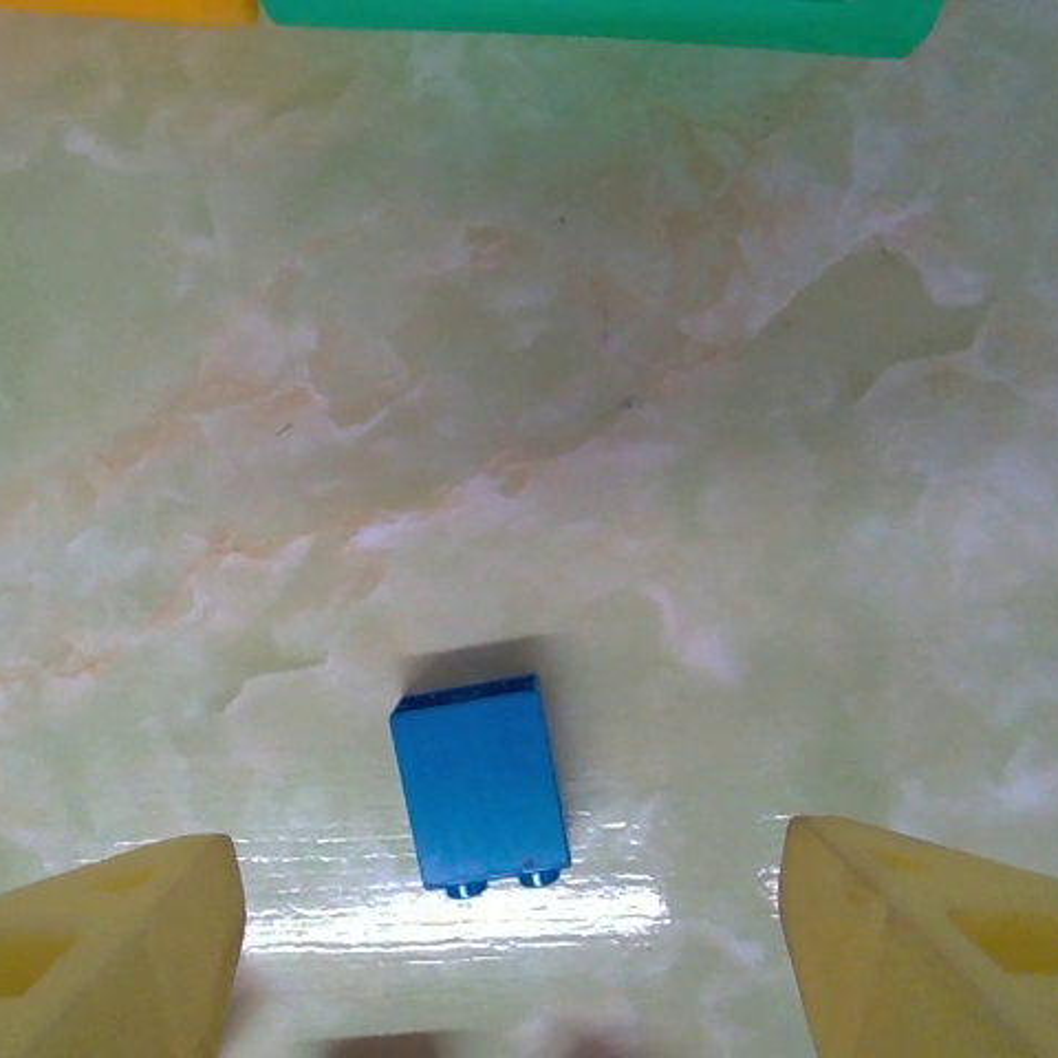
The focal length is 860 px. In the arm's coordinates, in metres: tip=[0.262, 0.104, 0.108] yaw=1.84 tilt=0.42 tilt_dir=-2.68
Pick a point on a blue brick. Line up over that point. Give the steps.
Blue brick: at (481, 783)
Going straight down, the gripper lands at: (541, 698)
Offset right in the image: about -0.013 m
Offset up in the image: about -0.018 m
Image right, in the arm's axes = (cos(yaw), sin(yaw)) = (cos(1.84), sin(1.84)) = (-0.266, 0.964)
Image up, in the arm's axes = (-sin(yaw), cos(yaw)) = (-0.964, -0.266)
Move = offset right * image right + offset up * image up = -0.013 * (-0.266, 0.964) + (-0.018) * (-0.964, -0.266) = (0.021, -0.008) m
Target = tip + move = (0.262, 0.104) + (0.021, -0.008) = (0.283, 0.096) m
Length of the move = sqrt(0.021^2 + (-0.008)^2) = 0.022 m
Lined up already (within 0.02 m)? 0.022 >= 0.02, so no
